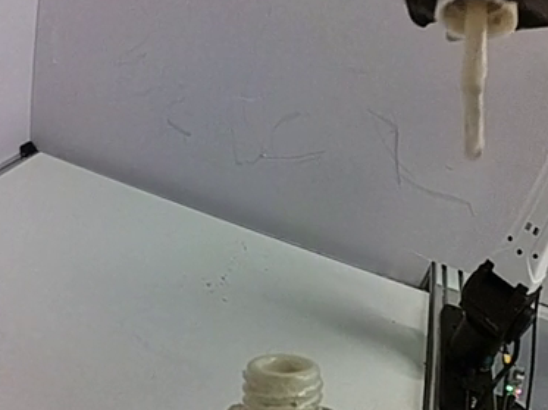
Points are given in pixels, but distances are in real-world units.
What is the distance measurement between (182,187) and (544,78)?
1.892ft

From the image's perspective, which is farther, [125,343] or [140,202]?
[140,202]

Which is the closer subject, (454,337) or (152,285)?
(454,337)

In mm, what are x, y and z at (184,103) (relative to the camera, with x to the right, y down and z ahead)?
(-138, -156, 753)

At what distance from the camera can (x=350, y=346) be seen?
59.5cm

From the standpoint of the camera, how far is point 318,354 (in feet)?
1.875

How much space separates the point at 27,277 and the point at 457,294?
1.996 ft

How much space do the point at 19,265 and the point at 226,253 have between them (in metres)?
0.286

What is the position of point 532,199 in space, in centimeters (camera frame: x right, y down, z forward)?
(26.2, -0.7, 46.1)

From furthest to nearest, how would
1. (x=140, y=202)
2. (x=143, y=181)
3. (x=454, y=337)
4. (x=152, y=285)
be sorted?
(x=143, y=181), (x=140, y=202), (x=152, y=285), (x=454, y=337)

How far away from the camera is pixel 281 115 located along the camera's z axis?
0.719 meters

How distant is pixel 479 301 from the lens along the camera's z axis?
51.1 centimetres

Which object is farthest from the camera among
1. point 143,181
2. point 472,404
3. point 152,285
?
point 143,181

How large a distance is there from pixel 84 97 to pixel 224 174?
0.912 ft

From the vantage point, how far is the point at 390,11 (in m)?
0.614

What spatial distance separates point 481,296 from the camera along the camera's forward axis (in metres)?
0.510

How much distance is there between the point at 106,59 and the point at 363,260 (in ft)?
1.722

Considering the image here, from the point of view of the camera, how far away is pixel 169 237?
2.327ft

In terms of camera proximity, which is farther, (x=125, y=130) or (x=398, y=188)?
(x=125, y=130)

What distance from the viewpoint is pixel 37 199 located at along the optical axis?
27.91 inches

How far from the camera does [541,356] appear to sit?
63.6 centimetres

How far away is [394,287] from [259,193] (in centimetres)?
25.3

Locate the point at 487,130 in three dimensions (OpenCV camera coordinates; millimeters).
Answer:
(294, -104, 645)
